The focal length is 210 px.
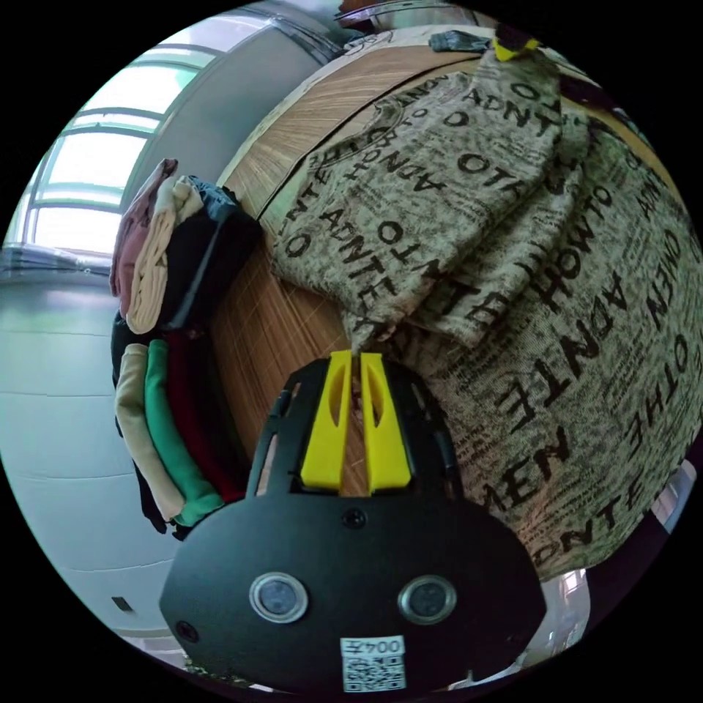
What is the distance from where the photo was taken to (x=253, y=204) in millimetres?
396

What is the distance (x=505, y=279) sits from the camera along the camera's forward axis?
13.4cm

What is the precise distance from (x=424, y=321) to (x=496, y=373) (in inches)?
3.15

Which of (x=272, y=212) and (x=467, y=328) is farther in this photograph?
(x=272, y=212)

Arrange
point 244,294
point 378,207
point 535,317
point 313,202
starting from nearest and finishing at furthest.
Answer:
1. point 535,317
2. point 378,207
3. point 313,202
4. point 244,294

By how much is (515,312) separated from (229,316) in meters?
0.497

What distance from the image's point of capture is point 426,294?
0.176m

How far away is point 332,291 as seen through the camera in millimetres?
233

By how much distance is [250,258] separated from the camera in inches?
14.67

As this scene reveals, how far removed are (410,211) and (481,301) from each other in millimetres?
126

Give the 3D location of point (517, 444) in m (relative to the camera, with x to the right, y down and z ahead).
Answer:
(0.141, 0.076, 0.137)

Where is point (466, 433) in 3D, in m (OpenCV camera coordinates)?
(0.102, 0.069, 0.165)

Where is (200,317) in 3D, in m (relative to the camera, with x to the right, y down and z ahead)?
(-0.383, -0.100, 0.418)

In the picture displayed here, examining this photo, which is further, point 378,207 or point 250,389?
point 250,389

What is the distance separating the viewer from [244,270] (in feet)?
1.248

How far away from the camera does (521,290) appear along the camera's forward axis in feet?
0.435

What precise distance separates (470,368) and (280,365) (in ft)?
0.854

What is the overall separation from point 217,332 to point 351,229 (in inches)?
16.02

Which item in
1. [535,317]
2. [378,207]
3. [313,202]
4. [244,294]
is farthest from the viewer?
[244,294]

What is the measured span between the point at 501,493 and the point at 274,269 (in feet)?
1.373

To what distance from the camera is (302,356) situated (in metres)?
0.281

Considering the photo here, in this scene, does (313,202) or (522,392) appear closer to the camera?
(522,392)

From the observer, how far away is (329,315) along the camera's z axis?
258 millimetres
